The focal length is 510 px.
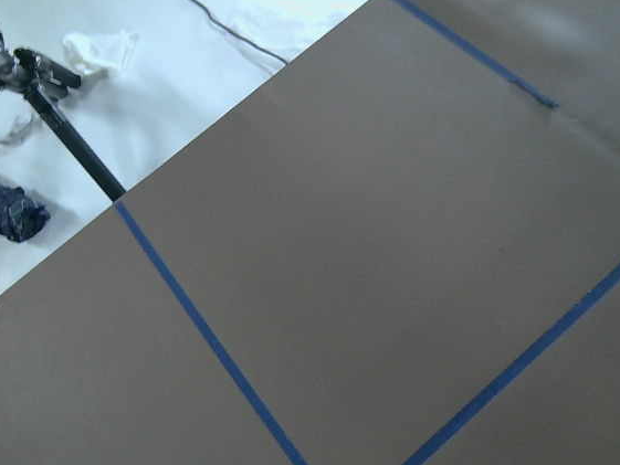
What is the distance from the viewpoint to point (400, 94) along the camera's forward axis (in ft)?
1.84

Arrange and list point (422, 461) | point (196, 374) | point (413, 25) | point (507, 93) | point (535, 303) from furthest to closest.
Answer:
point (413, 25), point (507, 93), point (196, 374), point (535, 303), point (422, 461)

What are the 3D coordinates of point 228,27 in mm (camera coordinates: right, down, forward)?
(-123, -309, 773)

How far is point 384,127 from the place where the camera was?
0.55m

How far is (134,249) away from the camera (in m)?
0.55

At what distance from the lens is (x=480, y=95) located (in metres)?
0.54

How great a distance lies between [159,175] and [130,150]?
0.571ft

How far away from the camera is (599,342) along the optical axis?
0.43 m

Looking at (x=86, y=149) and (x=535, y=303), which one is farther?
(x=86, y=149)

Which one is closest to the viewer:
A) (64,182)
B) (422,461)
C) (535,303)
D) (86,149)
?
(422,461)

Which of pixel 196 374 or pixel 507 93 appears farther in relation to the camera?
pixel 507 93

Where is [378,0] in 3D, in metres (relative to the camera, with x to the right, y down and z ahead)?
(0.081, -0.276, 0.618)

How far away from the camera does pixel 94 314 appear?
1.726 ft

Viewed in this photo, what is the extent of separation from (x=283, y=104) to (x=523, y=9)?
284 mm

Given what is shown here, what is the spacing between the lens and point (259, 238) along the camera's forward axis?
525 millimetres

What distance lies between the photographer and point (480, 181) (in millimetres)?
505

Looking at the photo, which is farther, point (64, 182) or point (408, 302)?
point (64, 182)

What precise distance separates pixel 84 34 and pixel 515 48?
0.64 metres

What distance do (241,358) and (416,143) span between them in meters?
0.28

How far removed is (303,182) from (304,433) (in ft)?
0.81

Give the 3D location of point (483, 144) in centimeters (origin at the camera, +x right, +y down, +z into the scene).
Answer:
(17.3, -8.8, 52.0)

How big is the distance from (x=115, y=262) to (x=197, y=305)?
4.37 inches

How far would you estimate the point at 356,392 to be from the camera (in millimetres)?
448
